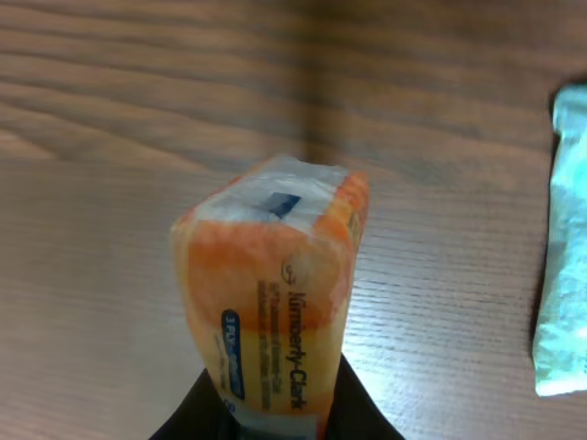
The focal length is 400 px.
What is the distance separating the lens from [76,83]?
0.548 feet

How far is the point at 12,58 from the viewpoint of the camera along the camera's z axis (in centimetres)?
16.7

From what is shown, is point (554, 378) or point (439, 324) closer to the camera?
point (554, 378)

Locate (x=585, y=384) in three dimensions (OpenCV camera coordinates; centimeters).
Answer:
(10.4, 5.9, 14.6)

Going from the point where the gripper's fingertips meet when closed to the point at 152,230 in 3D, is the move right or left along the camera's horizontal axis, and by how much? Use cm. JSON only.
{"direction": "left", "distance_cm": 6.0}

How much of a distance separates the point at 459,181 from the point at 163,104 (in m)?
0.125

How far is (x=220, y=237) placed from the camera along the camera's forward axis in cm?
5.6

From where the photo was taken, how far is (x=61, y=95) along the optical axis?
0.555 feet

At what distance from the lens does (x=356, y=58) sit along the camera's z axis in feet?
0.499

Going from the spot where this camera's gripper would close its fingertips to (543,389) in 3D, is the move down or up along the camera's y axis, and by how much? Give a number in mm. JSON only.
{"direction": "down", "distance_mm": 33}

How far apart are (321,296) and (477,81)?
129 millimetres

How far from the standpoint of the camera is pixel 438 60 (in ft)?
0.488

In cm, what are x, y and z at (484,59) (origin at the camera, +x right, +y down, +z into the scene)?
(6.9, -5.8, 14.7)

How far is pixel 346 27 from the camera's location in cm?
14.9

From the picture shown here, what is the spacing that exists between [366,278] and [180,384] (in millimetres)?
115

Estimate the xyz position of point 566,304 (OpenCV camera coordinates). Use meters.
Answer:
(0.095, 0.030, 0.143)

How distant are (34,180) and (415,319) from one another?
0.622 ft

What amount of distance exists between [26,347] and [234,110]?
7.08 inches

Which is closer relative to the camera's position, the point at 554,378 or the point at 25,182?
the point at 554,378

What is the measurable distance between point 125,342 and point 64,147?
104 millimetres

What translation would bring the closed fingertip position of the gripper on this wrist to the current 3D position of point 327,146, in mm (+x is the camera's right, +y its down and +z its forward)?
(20, -64, 68)

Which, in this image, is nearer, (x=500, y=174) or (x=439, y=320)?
(x=500, y=174)

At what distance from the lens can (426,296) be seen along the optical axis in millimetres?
176

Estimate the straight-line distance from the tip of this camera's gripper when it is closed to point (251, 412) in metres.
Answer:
0.032

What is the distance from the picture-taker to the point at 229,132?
0.166 meters
